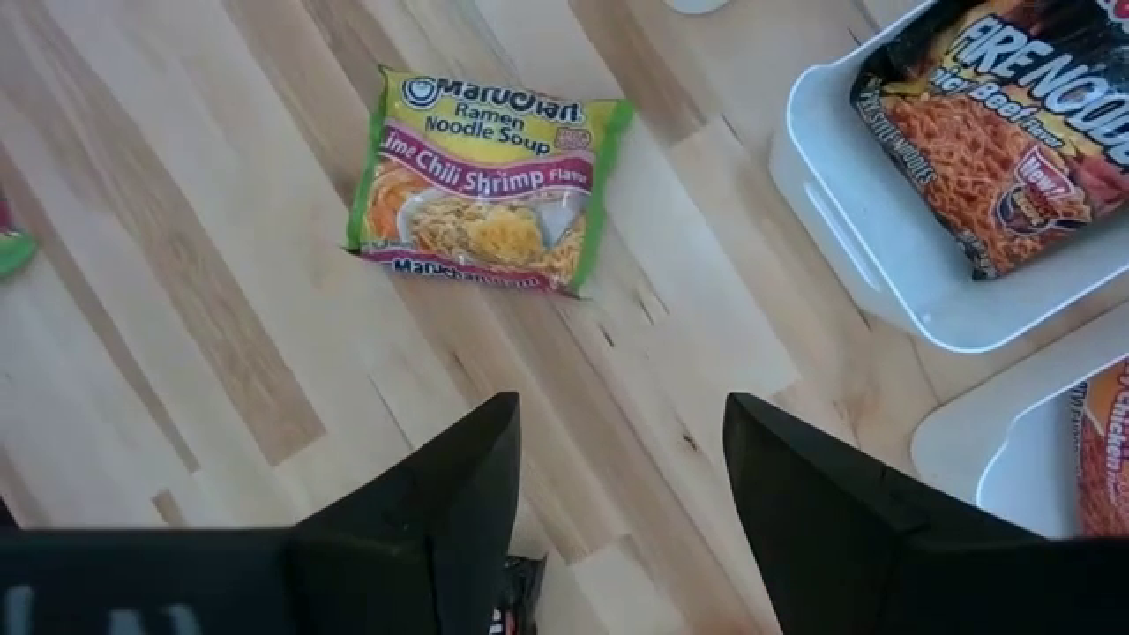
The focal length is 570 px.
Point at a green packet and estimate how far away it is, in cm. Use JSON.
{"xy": [477, 177], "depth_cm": 29.9}
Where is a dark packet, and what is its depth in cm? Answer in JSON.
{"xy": [988, 143], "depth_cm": 25.6}
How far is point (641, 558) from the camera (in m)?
0.337
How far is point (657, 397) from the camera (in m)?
0.332
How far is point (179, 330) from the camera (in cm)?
36.8
